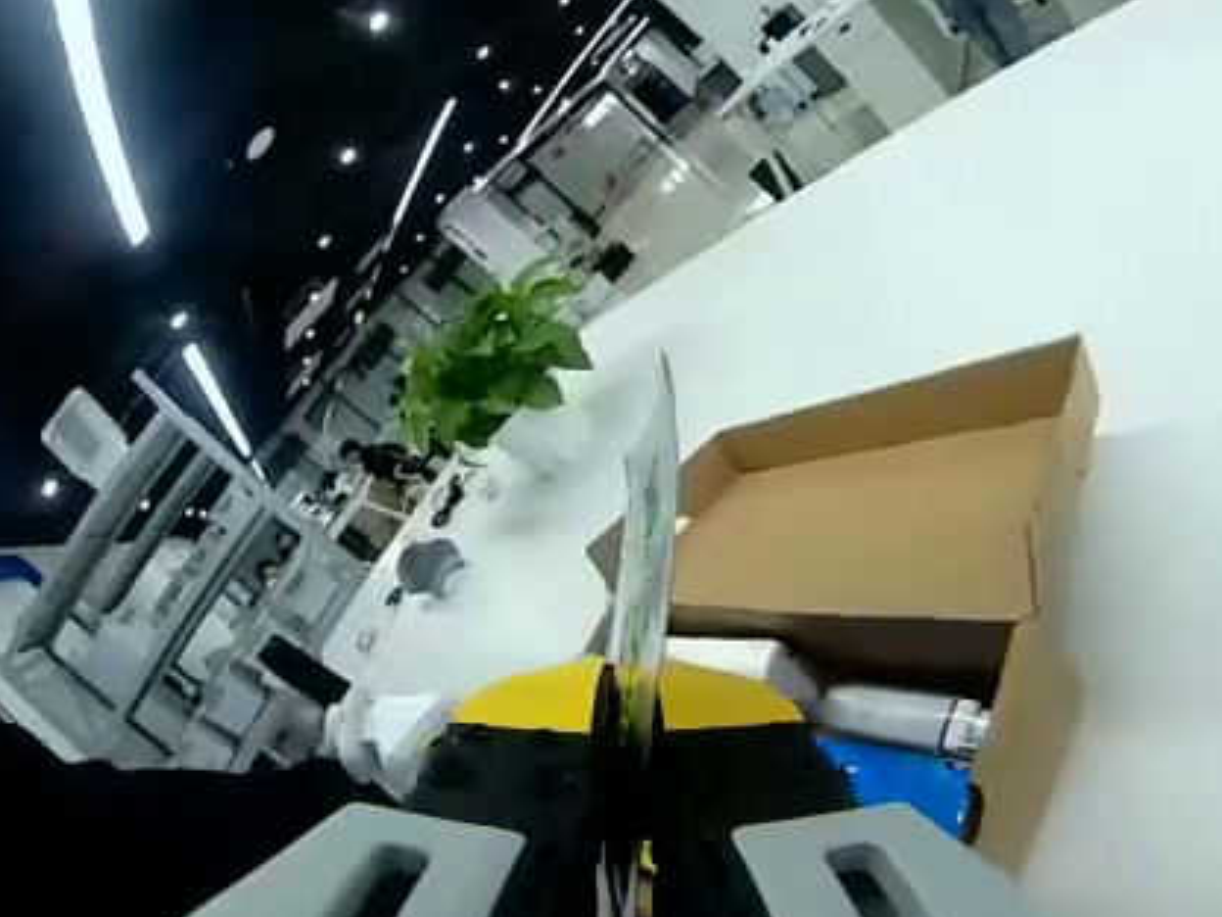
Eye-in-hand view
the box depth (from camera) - 29 centimeters
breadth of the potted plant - 20 centimeters
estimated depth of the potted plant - 91 centimeters
